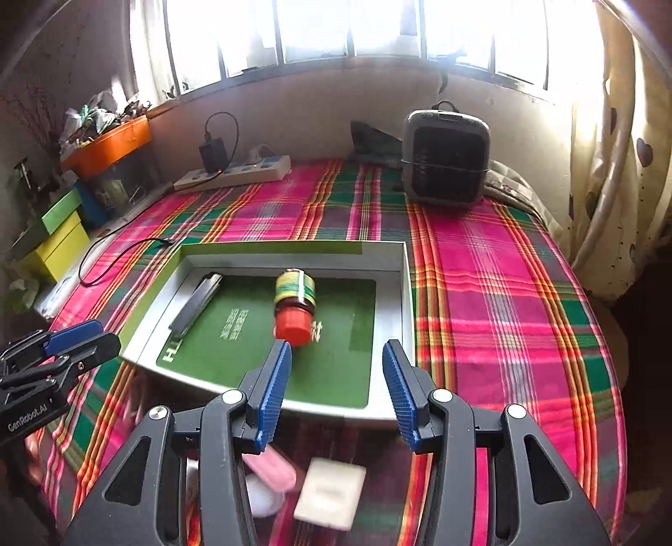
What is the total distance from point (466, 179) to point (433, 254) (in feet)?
0.416

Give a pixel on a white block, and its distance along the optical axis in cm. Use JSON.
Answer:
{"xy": [332, 492], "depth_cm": 10.6}

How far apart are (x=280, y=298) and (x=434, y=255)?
6.51 inches

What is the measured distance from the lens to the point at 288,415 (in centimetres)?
14.5

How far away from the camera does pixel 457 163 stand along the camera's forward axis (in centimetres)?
27.7

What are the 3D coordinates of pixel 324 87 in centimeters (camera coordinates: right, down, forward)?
(-2.0, -37.4, 39.3)

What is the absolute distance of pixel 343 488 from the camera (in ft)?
0.353

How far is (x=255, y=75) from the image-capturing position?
15.18 inches

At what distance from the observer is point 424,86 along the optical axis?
0.357 m

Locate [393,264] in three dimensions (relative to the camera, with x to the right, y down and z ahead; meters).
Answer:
(0.054, -0.016, 0.233)

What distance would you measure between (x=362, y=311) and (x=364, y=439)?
104 mm

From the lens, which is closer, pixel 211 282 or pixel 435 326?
pixel 435 326

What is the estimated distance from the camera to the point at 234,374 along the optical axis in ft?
0.593

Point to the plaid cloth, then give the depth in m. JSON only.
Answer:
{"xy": [504, 294], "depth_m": 0.215}

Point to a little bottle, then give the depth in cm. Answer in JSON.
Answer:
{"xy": [295, 306], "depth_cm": 19.2}

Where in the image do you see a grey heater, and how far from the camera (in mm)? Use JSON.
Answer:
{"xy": [446, 157], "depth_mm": 277}

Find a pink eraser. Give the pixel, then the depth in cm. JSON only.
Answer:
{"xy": [271, 468], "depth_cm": 11.5}

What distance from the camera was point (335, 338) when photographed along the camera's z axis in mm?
198

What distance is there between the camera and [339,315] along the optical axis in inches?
8.39

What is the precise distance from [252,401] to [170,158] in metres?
0.704

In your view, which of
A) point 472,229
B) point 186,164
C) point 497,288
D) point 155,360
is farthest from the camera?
point 186,164

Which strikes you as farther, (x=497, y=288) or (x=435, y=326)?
(x=497, y=288)
